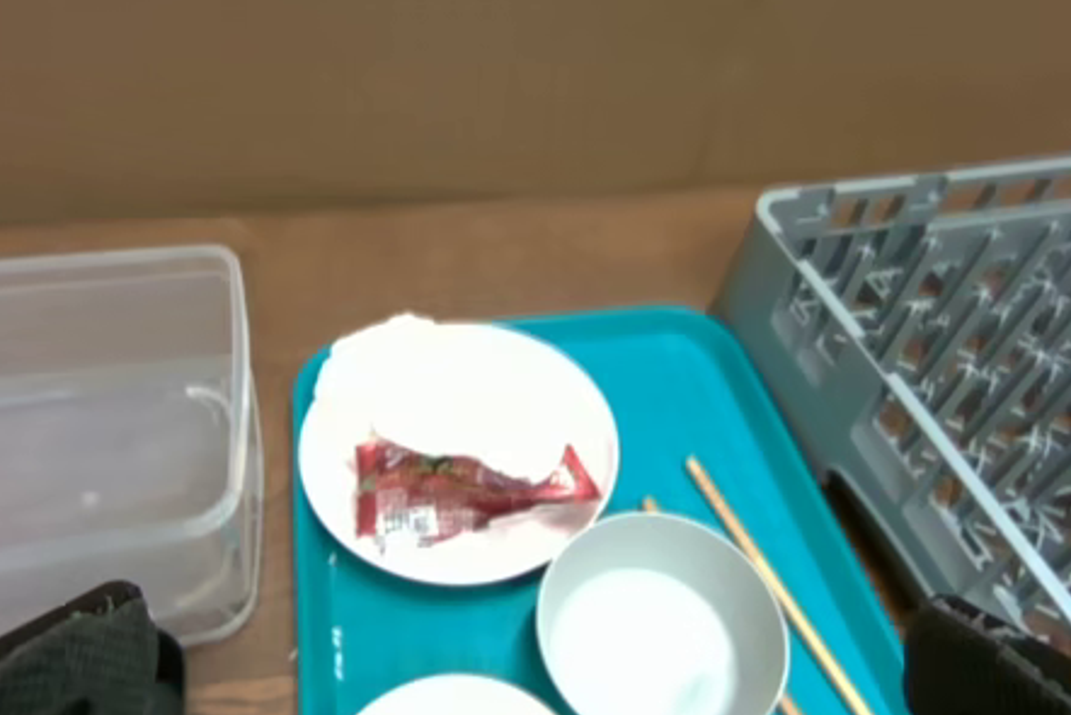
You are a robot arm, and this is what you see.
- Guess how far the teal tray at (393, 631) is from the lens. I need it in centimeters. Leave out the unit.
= 40.6
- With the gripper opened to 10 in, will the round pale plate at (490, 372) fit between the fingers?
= Yes.
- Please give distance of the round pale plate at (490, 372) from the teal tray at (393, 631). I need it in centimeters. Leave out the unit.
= 16.8
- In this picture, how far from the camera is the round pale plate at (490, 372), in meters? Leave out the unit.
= 0.501
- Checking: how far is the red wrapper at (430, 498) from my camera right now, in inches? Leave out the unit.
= 17.2
